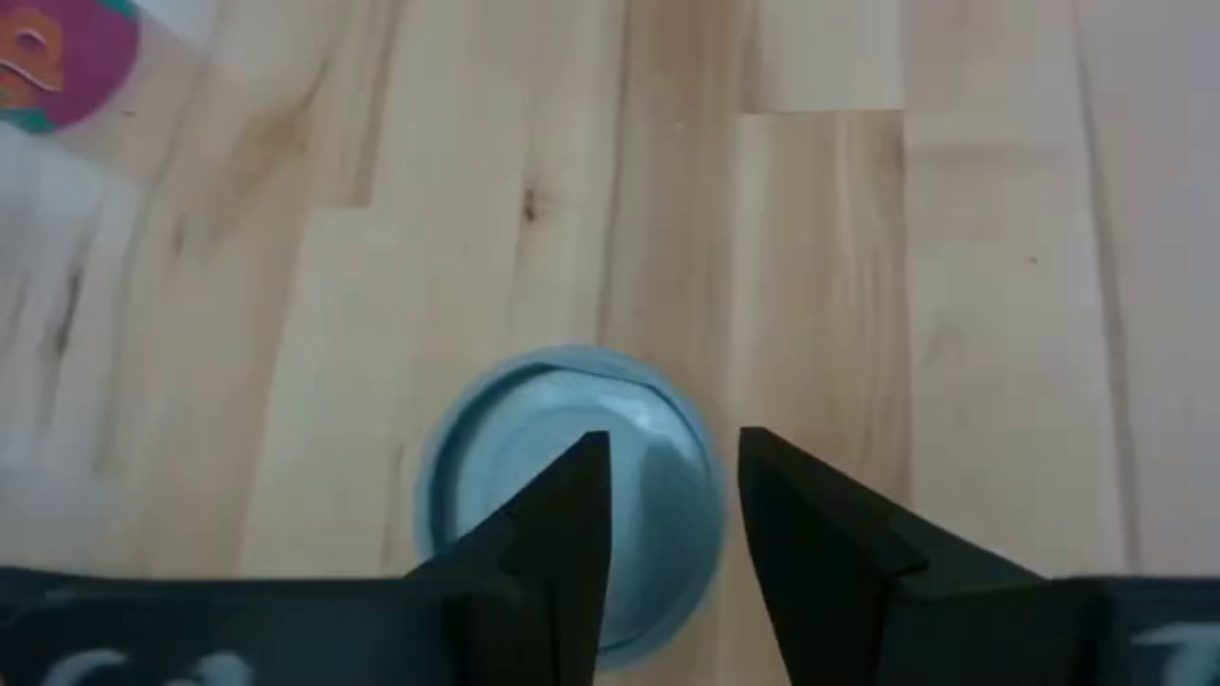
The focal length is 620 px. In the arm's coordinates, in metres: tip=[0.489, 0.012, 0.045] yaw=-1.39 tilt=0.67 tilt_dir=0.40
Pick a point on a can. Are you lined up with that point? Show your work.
Can: pixel (660, 500)
Going straight down, the gripper lands at: (681, 468)
Offset right in the picture ≈ -0.004 m
Offset up in the picture ≈ -0.006 m
Picture right, in the arm's axes = (cos(yaw), sin(yaw)) = (cos(-1.39), sin(-1.39)) = (0.180, -0.984)
Picture up, in the arm's axes = (-sin(yaw), cos(yaw)) = (0.984, 0.180)
Move = offset right × picture right + offset up × picture up = -0.004 × (0.180, -0.984) + (-0.006) × (0.984, 0.180) = (-0.007, 0.003) m
New position = tip + move = (0.489, 0.012) + (-0.007, 0.003) = (0.482, 0.015) m
Distance to move = √((-0.007)² + 0.003²) = 0.008 m
Lined up (within 0.02 m)? 0.008 < 0.02, so yes
